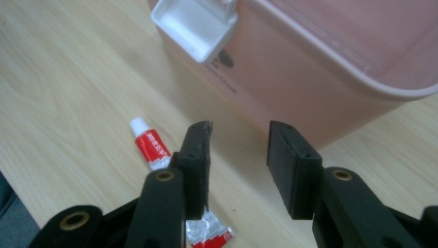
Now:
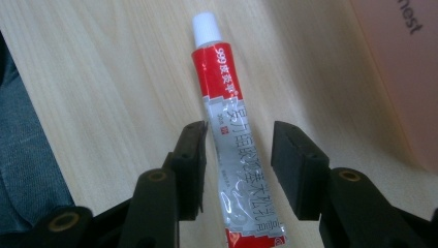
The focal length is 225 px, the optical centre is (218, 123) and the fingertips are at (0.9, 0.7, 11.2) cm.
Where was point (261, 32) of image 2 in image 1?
[173, 117]
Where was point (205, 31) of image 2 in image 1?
[138, 127]
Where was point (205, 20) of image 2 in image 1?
[137, 121]
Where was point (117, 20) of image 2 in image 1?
[84, 139]
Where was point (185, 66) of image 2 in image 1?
[134, 152]
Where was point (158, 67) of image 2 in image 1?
[118, 158]
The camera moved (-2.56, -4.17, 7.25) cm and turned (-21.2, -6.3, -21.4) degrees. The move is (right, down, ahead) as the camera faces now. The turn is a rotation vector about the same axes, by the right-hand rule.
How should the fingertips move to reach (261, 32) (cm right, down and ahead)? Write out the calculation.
Match in image 1: (173, 117)
Lens distortion: small
Without the rotation = (173, 117) rotated by (21.2, 6.3, 21.4) degrees = (217, 18)
Parallax in x = 217 - 261 = -44 px
Pixels from centre = 217 - 218 = -1 px
Depth = (focal length * move right - pixels from centre * move ahead) / parallax = (225 * (-2.56) - (-1) * 7.25) / (-44) = (-576 - (-7.25)) / (-44) = -568.75 / (-44) = 12.9 cm
Right of the camera = (x - centre x) * depth / focal length = (261 - 218) * 12.9 / 225 = 2.5 cm
Down from the camera = (y - centre y) * depth / focal length = (32 - 123) * 12.9 / 225 = -5.2 cm
From the fingertips = (right, down, depth) - fingertips = (2.5, -5.2, 12.9) - (0.9, 0.7, 11.2) = (1.6, -5.9, 1.7) cm
If I closed now, would that point be between the fingertips? no
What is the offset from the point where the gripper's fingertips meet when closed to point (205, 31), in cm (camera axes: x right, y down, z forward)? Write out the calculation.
Match in image 1: (138, 127)
Lens distortion: small
Without the rotation = (138, 127) rotated by (21.2, 6.3, 21.4) degrees = (179, 16)
Parallax in x = 179 - 205 = -26 px
Pixels from centre = 179 - 218 = -39 px
Depth = (focal length * move right - pixels from centre * move ahead) / parallax = (225 * (-2.56) - (-39) * 7.25) / (-26) = (-576 - (-282.75)) / (-26) = -293.25 / (-26) = 11.3 cm
Right of the camera = (x - centre x) * depth / focal length = (205 - 218) * 11.3 / 225 = -0.7 cm
Down from the camera = (y - centre y) * depth / focal length = (31 - 123) * 11.3 / 225 = -4.6 cm
From the fingertips = (right, down, depth) - fingertips = (-0.7, -4.6, 11.3) - (0.9, 0.7, 11.2) = (-1.6, -5.3, 0.1) cm
If I closed now, would that point be between the fingertips? no
